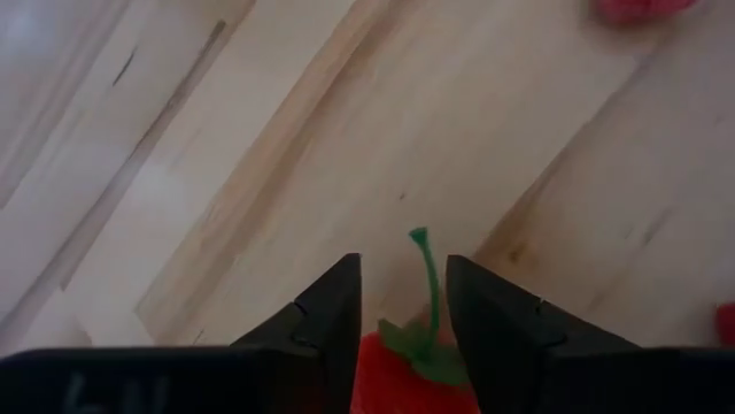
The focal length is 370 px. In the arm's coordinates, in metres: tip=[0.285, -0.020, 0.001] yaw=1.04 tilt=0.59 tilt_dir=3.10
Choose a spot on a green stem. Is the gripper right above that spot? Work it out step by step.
Green stem: at (433, 294)
Where the gripper would land: (414, 275)
Gap right in the image ~ 0.006 m
Gap up in the image ~ -0.007 m
Image right, in the arm's axes = (cos(yaw), sin(yaw)) = (cos(1.04), sin(1.04)) = (0.506, 0.862)
Image up, in the arm's axes = (-sin(yaw), cos(yaw)) = (-0.862, 0.506)
Move = gap right * image right + gap up * image up = 0.006 * (0.506, 0.862) + (-0.007) * (-0.862, 0.506) = (0.009, 0.002) m
New position = tip + move = (0.285, -0.020) + (0.009, 0.002) = (0.294, -0.018) m
Distance to move = sqrt(0.009**2 + 0.002**2) = 0.009 m
Lined up (within 0.02 m)? 0.009 < 0.02, so yes
